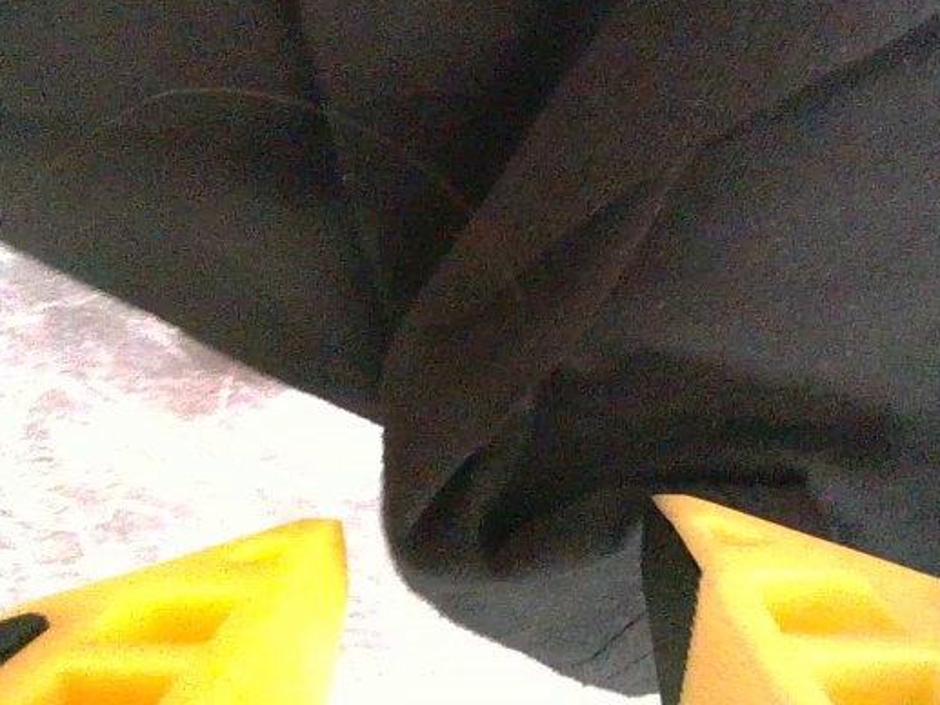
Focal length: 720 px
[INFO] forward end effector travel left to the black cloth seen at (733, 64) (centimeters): 3.0
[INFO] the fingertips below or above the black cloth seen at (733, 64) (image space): below
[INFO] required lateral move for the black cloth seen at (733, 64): right
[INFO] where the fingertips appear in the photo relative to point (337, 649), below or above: above
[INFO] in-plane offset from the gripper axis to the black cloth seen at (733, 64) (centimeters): right 3.2 / up 5.5
